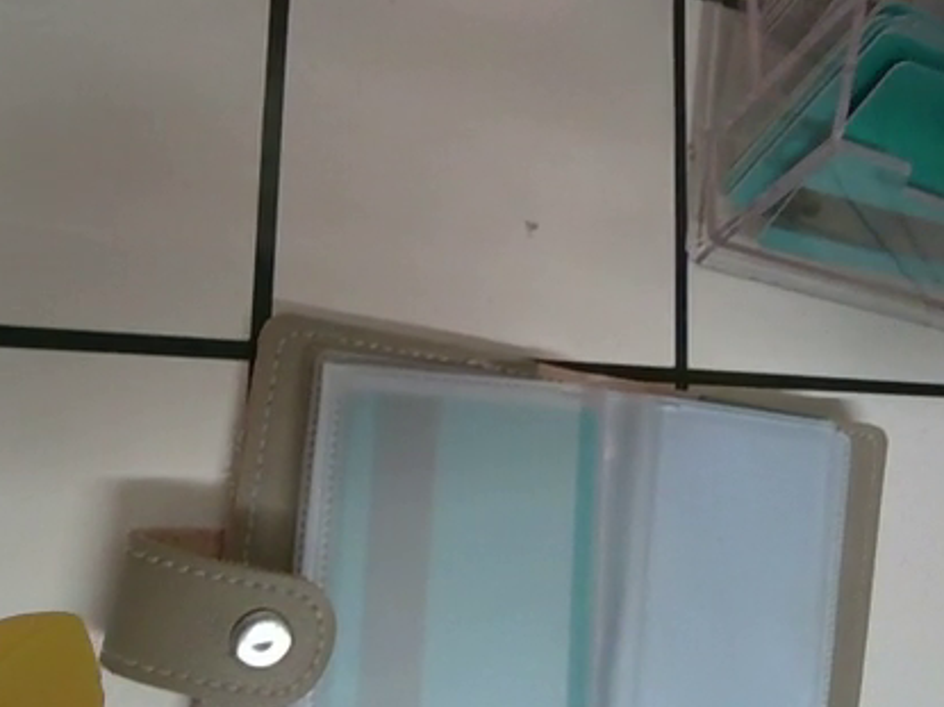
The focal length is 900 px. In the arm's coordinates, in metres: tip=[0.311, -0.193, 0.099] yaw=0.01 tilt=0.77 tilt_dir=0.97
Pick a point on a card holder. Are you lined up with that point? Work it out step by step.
Card holder: at (553, 621)
Going straight down, the gripper lands at: (316, 572)
Error right in the image ≈ 0.048 m
Error up in the image ≈ -0.011 m
Image right, in the arm's axes = (cos(yaw), sin(yaw)) = (cos(0.01), sin(0.01)) = (1.000, 0.010)
Image up, in the arm's axes = (-sin(yaw), cos(yaw)) = (-0.010, 1.000)
Move = error right × image right + error up × image up = 0.048 × (1.000, 0.010) + (-0.011) × (-0.010, 1.000) = (0.048, -0.011) m
Target = tip + move = (0.311, -0.193) + (0.048, -0.011) = (0.359, -0.204) m
Length of the move = √(0.048² + (-0.011)²) = 0.049 m
Lined up (within 0.02 m)? 0.049 ≥ 0.02, so no
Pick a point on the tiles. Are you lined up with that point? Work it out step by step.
Tiles: at (487, 123)
Going straight down, the gripper lands at: (316, 572)
Error right in the image ≈ 0.036 m
Error up in the image ≈ 0.095 m
Image right, in the arm's axes = (cos(yaw), sin(yaw)) = (cos(0.01), sin(0.01)) = (1.000, 0.010)
Image up, in the arm's axes = (-sin(yaw), cos(yaw)) = (-0.010, 1.000)
Move = error right × image right + error up × image up = 0.036 × (1.000, 0.010) + 0.095 × (-0.010, 1.000) = (0.035, 0.095) m
Target = tip + move = (0.311, -0.193) + (0.035, 0.095) = (0.346, -0.098) m
Length of the move = √(0.035² + 0.095²) = 0.101 m
Lined up (within 0.02 m)? 0.101 ≥ 0.02, so no
